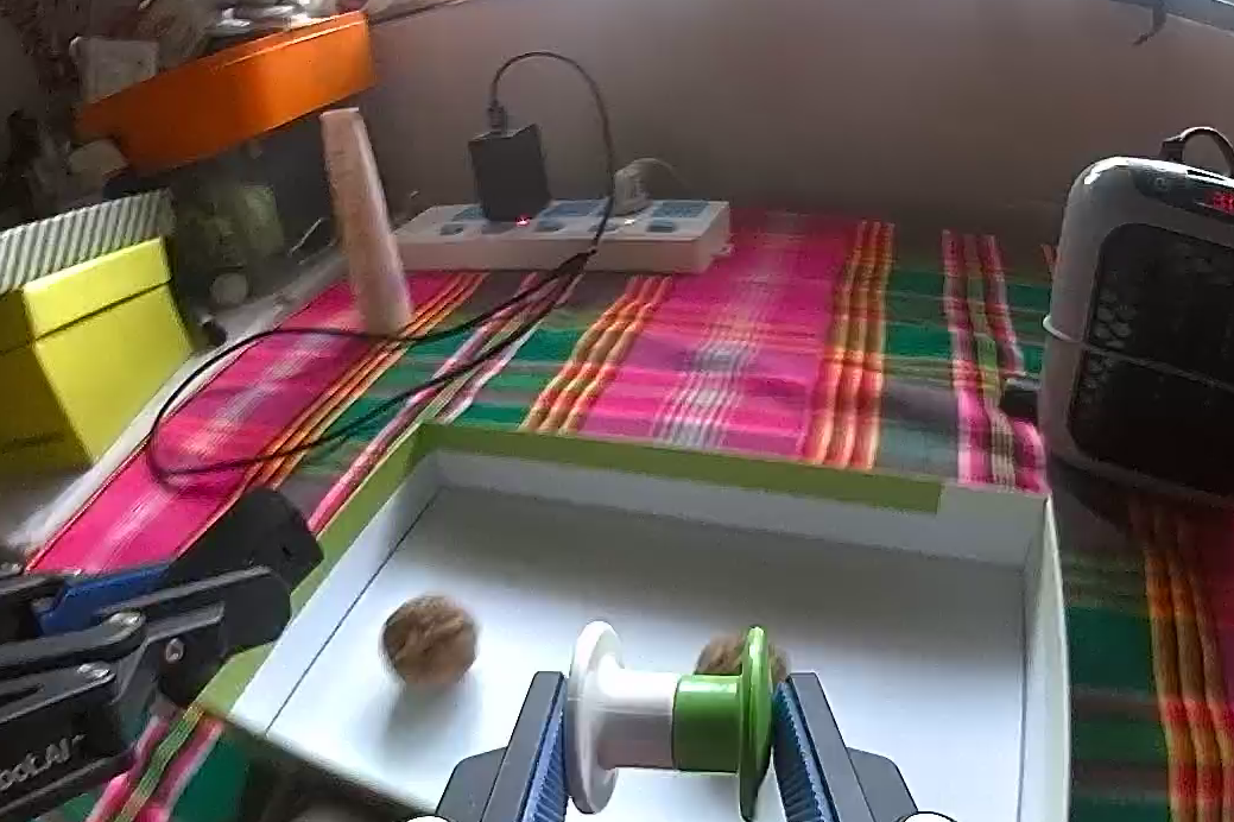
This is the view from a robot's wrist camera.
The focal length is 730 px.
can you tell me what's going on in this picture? a gripper is holding a white and green spool-shaped object above a shallow white box with two round brown things in it, on a colourful striped cloth.
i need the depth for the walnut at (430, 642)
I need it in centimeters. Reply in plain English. The camera is separated from the walnut at (430, 642) by 21.3 centimeters.
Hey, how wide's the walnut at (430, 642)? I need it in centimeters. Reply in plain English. Edge to edge, the walnut at (430, 642) spans 3.0 centimeters.
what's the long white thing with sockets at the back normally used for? plugging in electrical devices
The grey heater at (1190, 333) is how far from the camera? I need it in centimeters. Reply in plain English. Seen from the camera, the grey heater at (1190, 333) lies at a depth of 20.7 centimeters.
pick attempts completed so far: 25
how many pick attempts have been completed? 25 pick attempts
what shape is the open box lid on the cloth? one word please rectangular
